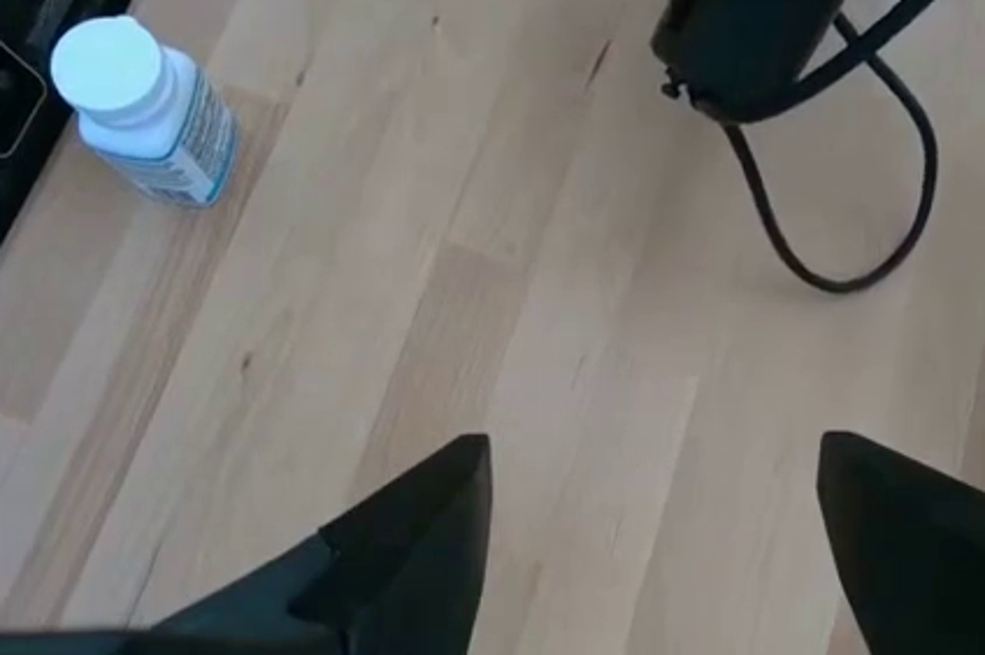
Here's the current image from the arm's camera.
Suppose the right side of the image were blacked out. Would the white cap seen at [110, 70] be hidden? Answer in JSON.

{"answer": "no"}

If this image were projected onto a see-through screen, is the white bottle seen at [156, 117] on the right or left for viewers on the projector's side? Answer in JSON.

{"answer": "left"}

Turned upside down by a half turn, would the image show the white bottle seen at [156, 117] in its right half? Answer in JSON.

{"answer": "yes"}

